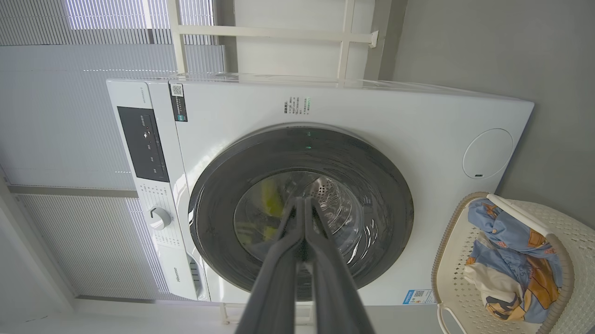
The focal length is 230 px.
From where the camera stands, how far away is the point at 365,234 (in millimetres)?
505

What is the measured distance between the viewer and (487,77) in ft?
1.735

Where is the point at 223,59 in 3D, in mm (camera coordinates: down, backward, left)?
(-535, -1163, 373)

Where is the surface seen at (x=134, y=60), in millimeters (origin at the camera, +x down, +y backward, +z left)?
(-546, -1183, 857)

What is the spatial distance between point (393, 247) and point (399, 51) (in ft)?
2.879

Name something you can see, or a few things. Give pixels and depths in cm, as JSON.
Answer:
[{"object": "door", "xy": [391, 186], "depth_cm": 42.0}, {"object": "basket", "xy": [446, 278], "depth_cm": 49.9}]

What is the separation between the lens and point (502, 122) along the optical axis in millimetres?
421

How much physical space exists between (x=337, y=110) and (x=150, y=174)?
0.393 metres

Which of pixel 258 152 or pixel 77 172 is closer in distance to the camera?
pixel 258 152

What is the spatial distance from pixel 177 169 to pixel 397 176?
41.8 cm

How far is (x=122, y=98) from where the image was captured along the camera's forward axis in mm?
401

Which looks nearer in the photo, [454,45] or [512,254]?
[512,254]

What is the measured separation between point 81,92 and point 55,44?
0.861ft

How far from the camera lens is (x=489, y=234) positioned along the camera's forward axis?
378 millimetres

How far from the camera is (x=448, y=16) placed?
0.670 metres

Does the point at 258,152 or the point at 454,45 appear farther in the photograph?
the point at 454,45

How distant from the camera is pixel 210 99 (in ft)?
1.279

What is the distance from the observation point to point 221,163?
0.387m
